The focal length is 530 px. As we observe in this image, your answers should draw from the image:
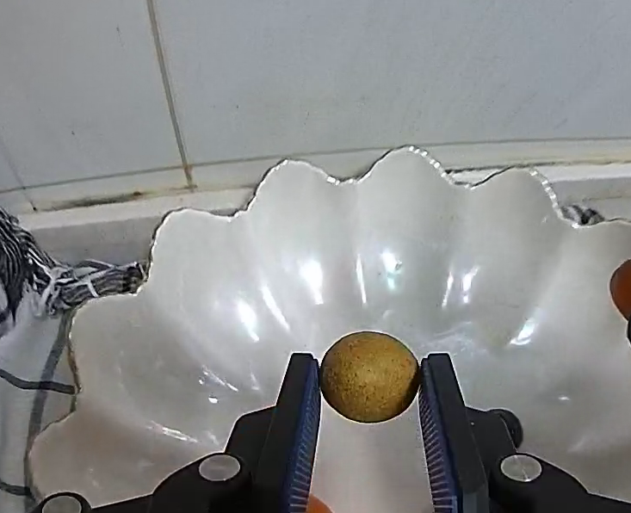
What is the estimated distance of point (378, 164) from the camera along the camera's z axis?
0.867 feet

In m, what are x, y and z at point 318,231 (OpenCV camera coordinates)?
(0.002, -0.012, 0.261)

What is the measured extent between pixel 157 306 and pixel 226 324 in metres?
0.034

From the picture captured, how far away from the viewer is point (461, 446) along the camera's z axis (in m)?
0.083

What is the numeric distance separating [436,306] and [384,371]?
162 mm

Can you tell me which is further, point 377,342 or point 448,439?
point 377,342

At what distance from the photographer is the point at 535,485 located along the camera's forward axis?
0.233ft

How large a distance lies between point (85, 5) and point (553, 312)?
0.888 feet

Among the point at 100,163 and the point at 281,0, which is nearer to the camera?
the point at 281,0

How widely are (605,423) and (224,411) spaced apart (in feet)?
0.578

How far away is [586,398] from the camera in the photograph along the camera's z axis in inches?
8.80

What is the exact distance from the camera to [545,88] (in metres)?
0.257

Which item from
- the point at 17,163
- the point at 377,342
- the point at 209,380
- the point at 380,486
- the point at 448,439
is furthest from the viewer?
the point at 17,163

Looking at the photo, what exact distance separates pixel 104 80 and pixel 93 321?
0.118 metres

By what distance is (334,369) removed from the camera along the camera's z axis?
0.114 meters

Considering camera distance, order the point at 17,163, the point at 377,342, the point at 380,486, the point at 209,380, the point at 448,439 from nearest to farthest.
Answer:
the point at 448,439
the point at 377,342
the point at 380,486
the point at 209,380
the point at 17,163

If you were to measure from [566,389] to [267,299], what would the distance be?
0.152 m

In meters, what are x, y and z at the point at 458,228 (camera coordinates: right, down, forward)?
(0.073, -0.014, 0.264)

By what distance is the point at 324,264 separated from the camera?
0.859ft

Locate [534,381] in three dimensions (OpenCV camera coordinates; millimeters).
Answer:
(105, 62, 236)

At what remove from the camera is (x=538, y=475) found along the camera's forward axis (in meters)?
0.073

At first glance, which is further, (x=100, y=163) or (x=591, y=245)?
(x=100, y=163)

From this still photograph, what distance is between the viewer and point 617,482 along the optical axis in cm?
19.2
